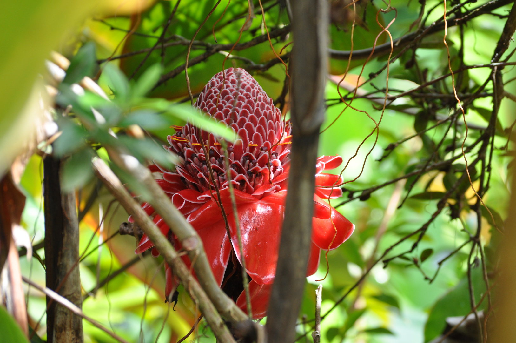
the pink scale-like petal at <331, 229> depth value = 35.6cm
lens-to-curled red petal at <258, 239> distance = 33.9cm
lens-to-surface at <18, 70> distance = 20.7cm
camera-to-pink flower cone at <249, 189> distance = 36.8cm
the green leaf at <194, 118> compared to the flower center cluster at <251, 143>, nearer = the green leaf
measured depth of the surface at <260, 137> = 37.6cm
